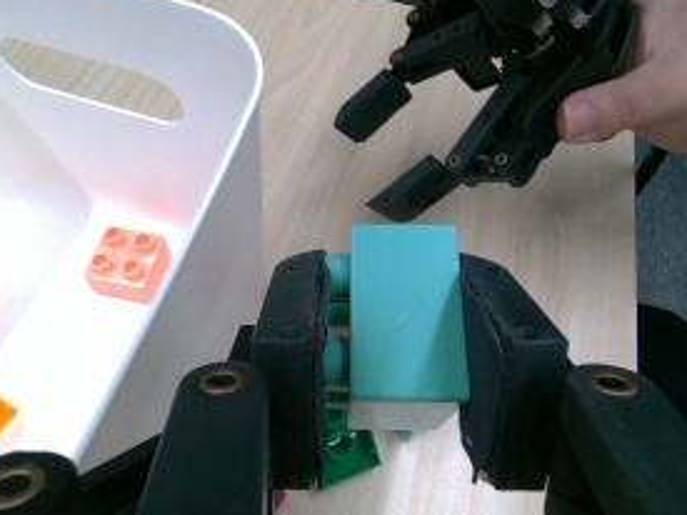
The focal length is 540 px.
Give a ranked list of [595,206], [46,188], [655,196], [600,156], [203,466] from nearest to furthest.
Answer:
[203,466], [46,188], [595,206], [600,156], [655,196]

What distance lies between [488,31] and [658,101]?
80 mm

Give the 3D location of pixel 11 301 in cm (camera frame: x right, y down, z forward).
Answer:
(-17.1, 2.3, 27.7)

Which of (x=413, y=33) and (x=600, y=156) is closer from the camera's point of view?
(x=413, y=33)

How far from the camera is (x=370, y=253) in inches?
3.99

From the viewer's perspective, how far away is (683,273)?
44.06 inches

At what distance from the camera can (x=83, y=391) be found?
25.7 cm

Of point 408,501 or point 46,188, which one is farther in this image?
point 46,188

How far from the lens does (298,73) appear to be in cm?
39.2

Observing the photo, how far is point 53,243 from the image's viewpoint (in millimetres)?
296

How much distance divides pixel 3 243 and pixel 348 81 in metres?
0.244

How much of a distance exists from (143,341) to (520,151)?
0.549 ft

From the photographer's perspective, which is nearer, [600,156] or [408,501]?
[408,501]

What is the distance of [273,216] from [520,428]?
0.860ft

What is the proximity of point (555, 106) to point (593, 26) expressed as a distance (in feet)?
0.105

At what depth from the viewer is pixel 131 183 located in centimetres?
28.3

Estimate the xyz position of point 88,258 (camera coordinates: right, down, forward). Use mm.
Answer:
(-139, 1, 294)

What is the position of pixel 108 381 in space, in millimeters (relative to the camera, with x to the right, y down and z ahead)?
(-114, 60, 261)

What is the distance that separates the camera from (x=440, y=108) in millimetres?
385

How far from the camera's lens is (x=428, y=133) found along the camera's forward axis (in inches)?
14.62

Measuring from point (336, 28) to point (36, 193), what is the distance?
9.77 inches

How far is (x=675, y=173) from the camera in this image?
4.156 ft

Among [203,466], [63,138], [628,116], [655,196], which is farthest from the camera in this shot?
[655,196]
